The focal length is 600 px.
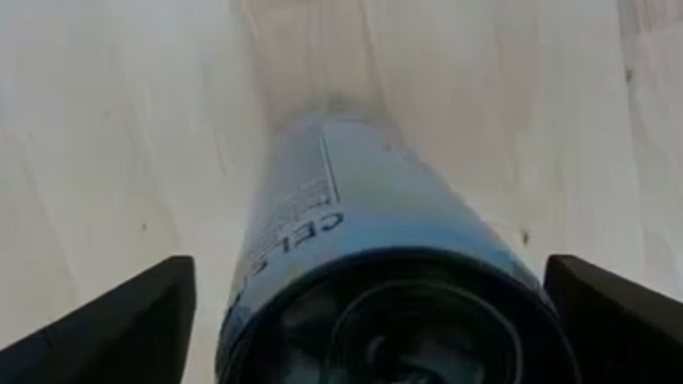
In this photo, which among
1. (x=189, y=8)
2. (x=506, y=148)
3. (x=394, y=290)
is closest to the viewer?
(x=394, y=290)

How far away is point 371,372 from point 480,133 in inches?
6.52

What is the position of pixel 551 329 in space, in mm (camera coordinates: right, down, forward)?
(30, 20, 89)

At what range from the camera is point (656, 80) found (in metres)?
0.238

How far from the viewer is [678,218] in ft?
0.840

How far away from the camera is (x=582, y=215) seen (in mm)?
252

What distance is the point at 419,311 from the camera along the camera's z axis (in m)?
0.087

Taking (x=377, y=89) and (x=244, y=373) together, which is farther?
(x=377, y=89)

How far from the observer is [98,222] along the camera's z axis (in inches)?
9.28

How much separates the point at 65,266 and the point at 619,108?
0.232m

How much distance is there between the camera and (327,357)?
0.088 meters

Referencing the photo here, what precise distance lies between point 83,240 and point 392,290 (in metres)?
0.188

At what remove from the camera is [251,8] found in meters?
0.218

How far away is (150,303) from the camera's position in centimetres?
8.3

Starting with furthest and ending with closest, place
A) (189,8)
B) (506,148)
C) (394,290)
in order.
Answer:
(506,148), (189,8), (394,290)

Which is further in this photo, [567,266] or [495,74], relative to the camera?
[495,74]

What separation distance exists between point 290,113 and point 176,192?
0.056 meters

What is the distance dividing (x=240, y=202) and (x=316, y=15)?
0.256ft

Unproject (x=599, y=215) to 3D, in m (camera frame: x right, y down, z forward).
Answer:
(0.106, 0.009, 0.252)

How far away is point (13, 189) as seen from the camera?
229mm

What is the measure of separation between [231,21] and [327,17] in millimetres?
36

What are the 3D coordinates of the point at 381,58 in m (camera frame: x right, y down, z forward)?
(0.015, -0.051, 0.227)
